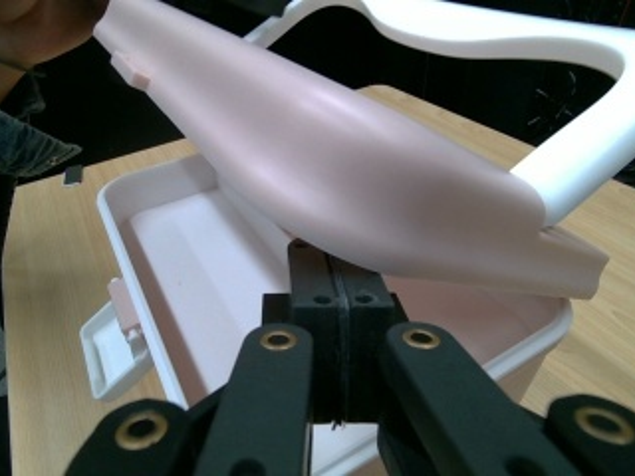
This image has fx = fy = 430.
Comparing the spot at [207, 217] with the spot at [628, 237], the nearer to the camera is the spot at [207, 217].
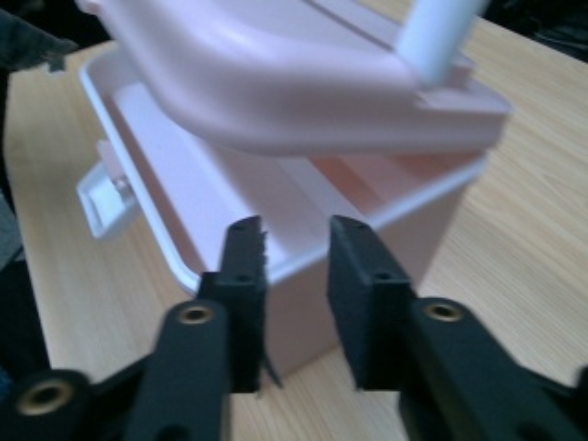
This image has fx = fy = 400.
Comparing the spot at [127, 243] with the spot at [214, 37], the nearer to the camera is the spot at [214, 37].
